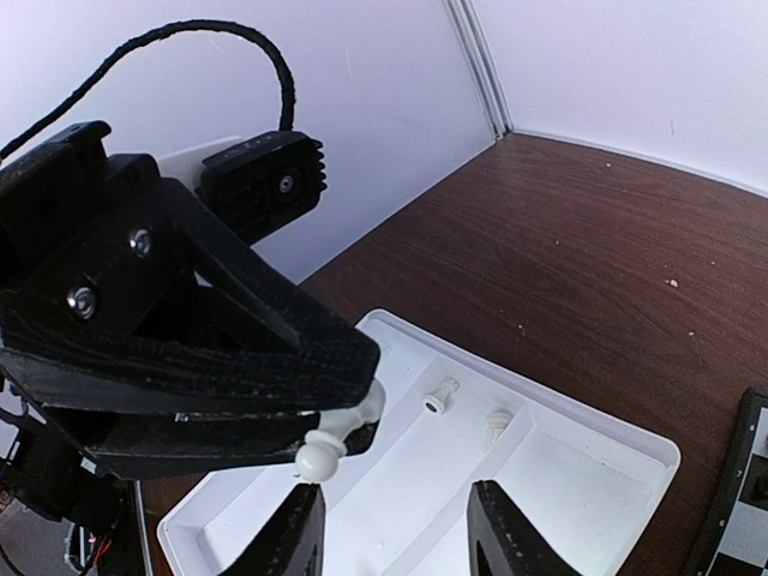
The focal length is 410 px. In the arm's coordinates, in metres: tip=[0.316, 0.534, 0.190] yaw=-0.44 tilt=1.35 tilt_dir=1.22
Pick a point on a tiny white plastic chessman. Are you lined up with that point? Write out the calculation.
Tiny white plastic chessman: pixel (318, 456)
Going straight down, the gripper lands at: (396, 503)
Offset right in the picture ≈ -0.001 m
Offset up in the picture ≈ -0.002 m
Picture right, in the arm's axes = (cos(yaw), sin(yaw)) = (cos(-0.44), sin(-0.44)) = (0.905, -0.426)
Picture up, in the arm's axes = (-sin(yaw), cos(yaw)) = (0.426, 0.905)
Move = offset right × picture right + offset up × picture up = -0.001 × (0.905, -0.426) + (-0.002) × (0.426, 0.905) = (-0.002, -0.001) m
Target = tip + move = (0.316, 0.534) + (-0.002, -0.001) = (0.314, 0.533) m
Length of the move = √((-0.002)² + (-0.001)²) = 0.002 m
Lined up (within 0.02 m)? 0.002 < 0.02, so yes
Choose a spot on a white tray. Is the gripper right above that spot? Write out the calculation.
White tray: pixel (588, 474)
Going straight down, the gripper lands at: (396, 503)
Offset right in the picture ≈ 0.062 m
Offset up in the picture ≈ 0.060 m
Picture right, in the arm's axes = (cos(yaw), sin(yaw)) = (cos(-0.44), sin(-0.44)) = (0.905, -0.426)
Picture up, in the arm's axes = (-sin(yaw), cos(yaw)) = (0.426, 0.905)
Move = offset right × picture right + offset up × picture up = 0.062 × (0.905, -0.426) + 0.060 × (0.426, 0.905) = (0.082, 0.028) m
Target = tip + move = (0.316, 0.534) + (0.082, 0.028) = (0.398, 0.562) m
Length of the move = √(0.082² + 0.028²) = 0.087 m
Lined up (within 0.02 m)? 0.087 ≥ 0.02, so no
